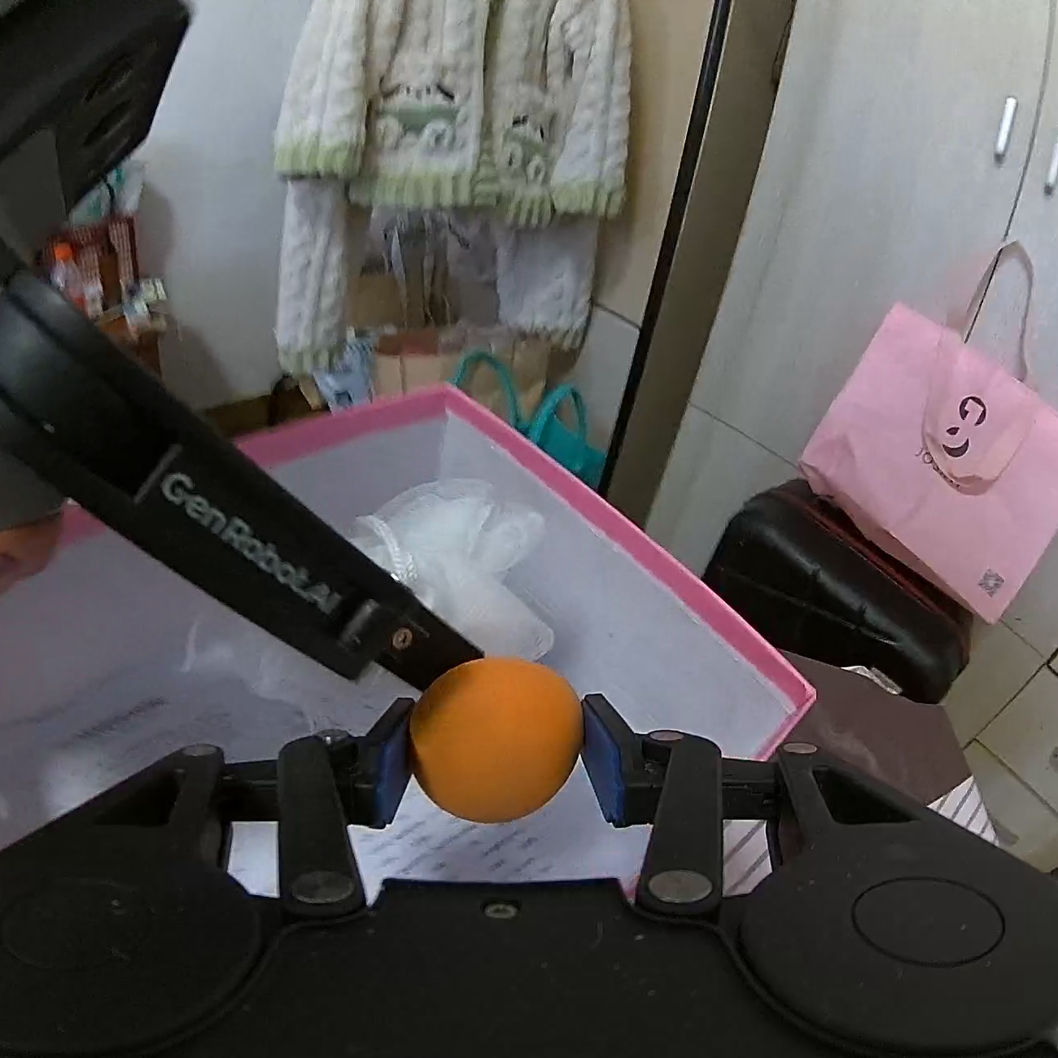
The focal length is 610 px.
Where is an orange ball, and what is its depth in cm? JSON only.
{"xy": [497, 729], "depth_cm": 11.7}
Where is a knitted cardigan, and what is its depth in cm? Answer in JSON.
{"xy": [497, 108], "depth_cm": 69.6}
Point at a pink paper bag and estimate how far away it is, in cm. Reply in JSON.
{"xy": [945, 456], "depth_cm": 53.9}
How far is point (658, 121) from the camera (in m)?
0.783
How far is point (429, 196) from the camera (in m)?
0.735
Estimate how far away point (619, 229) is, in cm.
95.5
